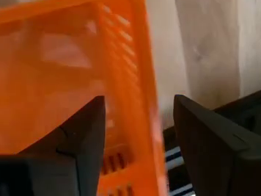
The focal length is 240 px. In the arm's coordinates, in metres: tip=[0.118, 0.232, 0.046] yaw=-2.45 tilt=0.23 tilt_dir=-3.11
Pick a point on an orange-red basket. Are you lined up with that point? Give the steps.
Orange-red basket: pixel (13, 86)
Going straight down, the gripper lands at: (123, 65)
Offset right in the image ≈ -0.068 m
Offset up in the image ≈ -0.014 m
Image right, in the arm's axes = (cos(yaw), sin(yaw)) = (cos(-2.45), sin(-2.45)) = (-0.770, -0.638)
Image up, in the arm's axes = (-sin(yaw), cos(yaw)) = (0.638, -0.770)
Move = offset right × image right + offset up × image up = -0.068 × (-0.770, -0.638) + (-0.014) × (0.638, -0.770) = (0.043, 0.054) m
Goal = tip + move = (0.118, 0.232) + (0.043, 0.054) = (0.161, 0.286) m
Length of the move = √(0.043² + 0.054²) = 0.069 m
Lined up (within 0.02 m)? 0.069 ≥ 0.02, so no
